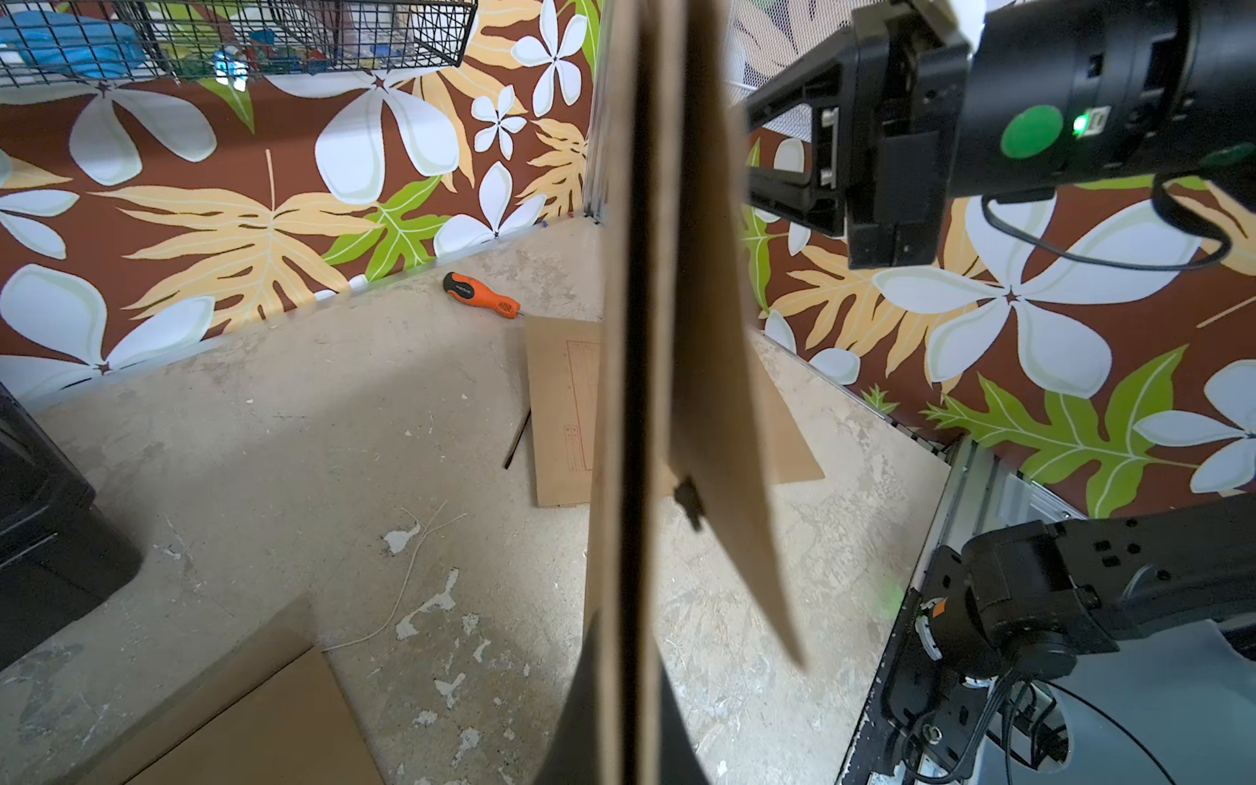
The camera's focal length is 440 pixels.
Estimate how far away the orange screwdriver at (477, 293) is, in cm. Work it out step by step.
Actual size ≈ 10.8 cm
Edges: (443, 281), (519, 308)
Size in pixels = √((519 - 443)² + (308 - 281)²) = 81 px
Depth = focal length · actual size / size in pixels = 440 · 10.8 / 81 = 58.7 cm
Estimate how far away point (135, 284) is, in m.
0.45
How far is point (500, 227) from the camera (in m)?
0.77
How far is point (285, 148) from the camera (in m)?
0.48
